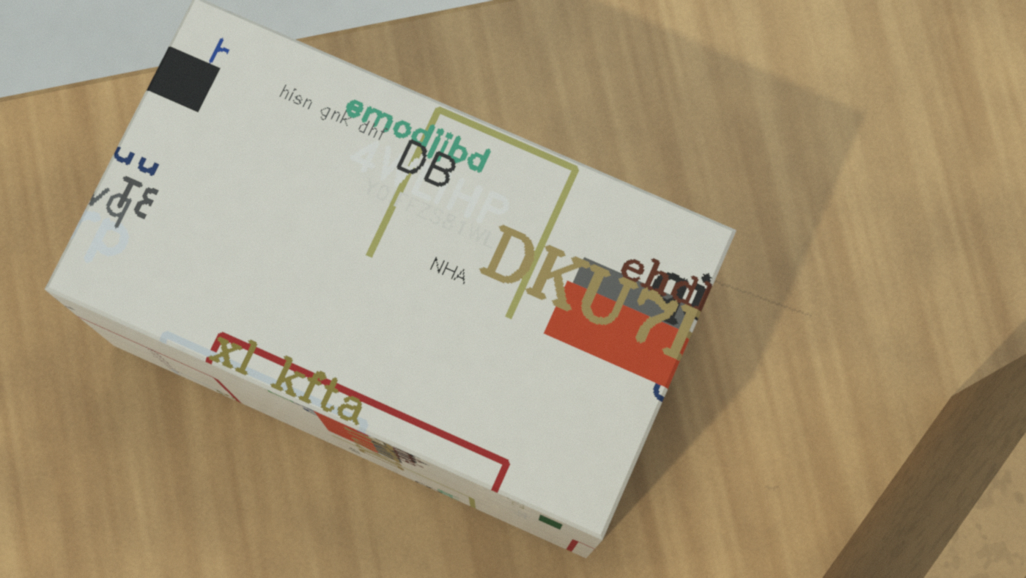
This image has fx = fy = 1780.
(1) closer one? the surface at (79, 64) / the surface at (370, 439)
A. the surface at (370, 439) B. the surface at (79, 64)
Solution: A. the surface at (370, 439)
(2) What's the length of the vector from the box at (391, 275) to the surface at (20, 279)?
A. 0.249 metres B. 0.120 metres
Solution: B. 0.120 metres
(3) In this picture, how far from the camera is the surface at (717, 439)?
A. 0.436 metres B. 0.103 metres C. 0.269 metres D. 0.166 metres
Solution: A. 0.436 metres
